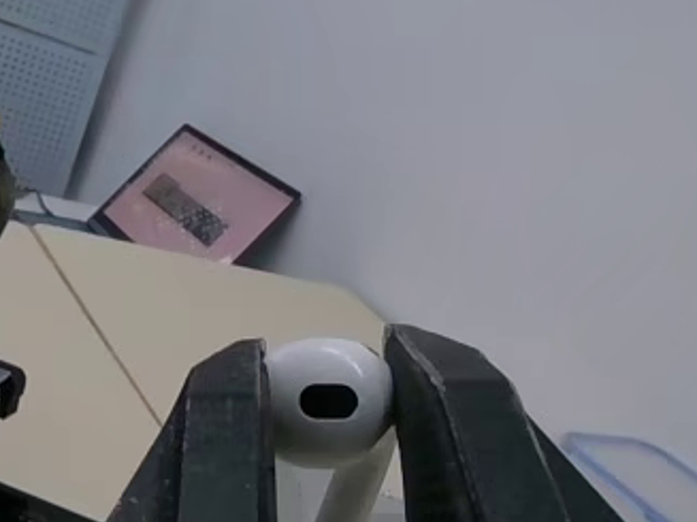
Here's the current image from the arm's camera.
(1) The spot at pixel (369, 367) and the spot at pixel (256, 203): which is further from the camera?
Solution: Between the spot at pixel (369, 367) and the spot at pixel (256, 203), the object deeper in the scene is the spot at pixel (256, 203).
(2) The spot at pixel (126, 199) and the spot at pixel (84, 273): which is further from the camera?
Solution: Between the spot at pixel (126, 199) and the spot at pixel (84, 273), the object deeper in the scene is the spot at pixel (126, 199).
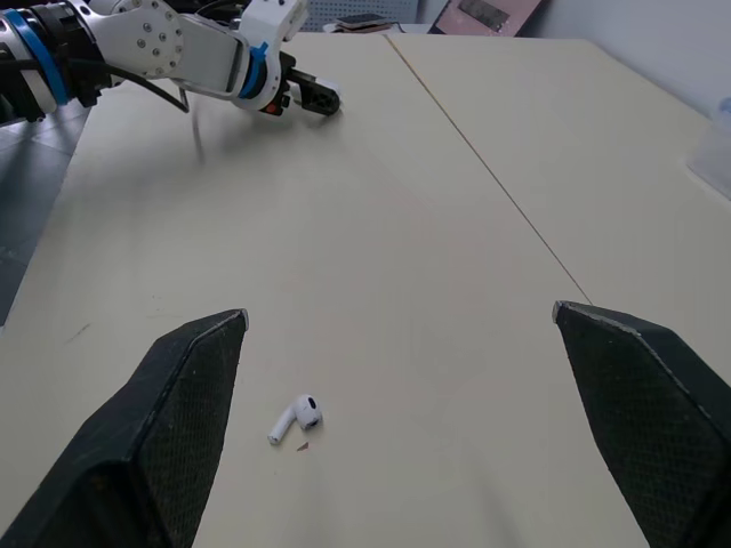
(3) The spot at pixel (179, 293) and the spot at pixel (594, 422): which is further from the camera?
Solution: Between the spot at pixel (179, 293) and the spot at pixel (594, 422), the object deeper in the scene is the spot at pixel (179, 293).
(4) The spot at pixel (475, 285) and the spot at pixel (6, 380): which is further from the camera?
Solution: Between the spot at pixel (475, 285) and the spot at pixel (6, 380), the object deeper in the scene is the spot at pixel (475, 285).
